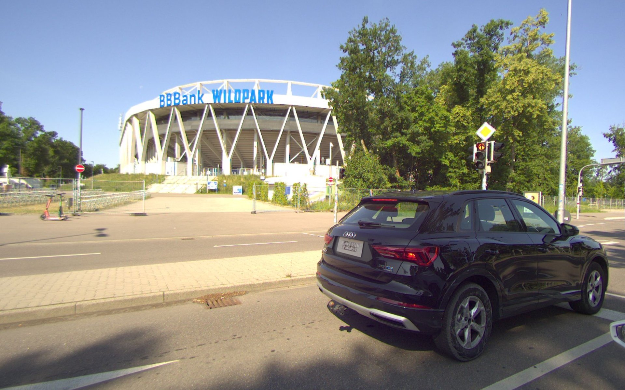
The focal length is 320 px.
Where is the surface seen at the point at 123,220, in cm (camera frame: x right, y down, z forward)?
(-948, 110, 1590)

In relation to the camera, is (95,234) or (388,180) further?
(388,180)

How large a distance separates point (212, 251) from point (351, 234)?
243 inches

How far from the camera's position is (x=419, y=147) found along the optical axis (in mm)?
31353

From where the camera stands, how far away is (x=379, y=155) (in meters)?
34.9

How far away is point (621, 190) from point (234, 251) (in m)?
106

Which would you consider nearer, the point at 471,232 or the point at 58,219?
the point at 471,232

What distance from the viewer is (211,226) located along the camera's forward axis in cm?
1518

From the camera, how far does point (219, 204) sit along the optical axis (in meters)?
27.9

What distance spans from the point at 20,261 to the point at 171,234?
5.60 metres

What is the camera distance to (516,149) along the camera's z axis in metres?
44.0

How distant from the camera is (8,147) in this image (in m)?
56.7

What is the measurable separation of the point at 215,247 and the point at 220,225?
259 inches

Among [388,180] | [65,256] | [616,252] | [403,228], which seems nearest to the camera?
[403,228]

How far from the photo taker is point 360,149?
3885cm

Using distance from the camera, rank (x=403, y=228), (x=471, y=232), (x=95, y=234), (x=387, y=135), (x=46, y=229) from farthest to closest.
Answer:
(x=387, y=135), (x=46, y=229), (x=95, y=234), (x=471, y=232), (x=403, y=228)

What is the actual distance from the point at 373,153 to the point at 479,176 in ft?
51.3

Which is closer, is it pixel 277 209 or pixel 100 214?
pixel 100 214

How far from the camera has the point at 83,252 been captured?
27.4 ft

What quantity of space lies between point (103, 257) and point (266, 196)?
31.4 m

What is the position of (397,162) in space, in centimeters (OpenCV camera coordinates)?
(857, -348, 3324)

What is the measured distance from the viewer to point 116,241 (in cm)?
1037

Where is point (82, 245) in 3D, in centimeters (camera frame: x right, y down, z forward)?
(-688, 137, 949)
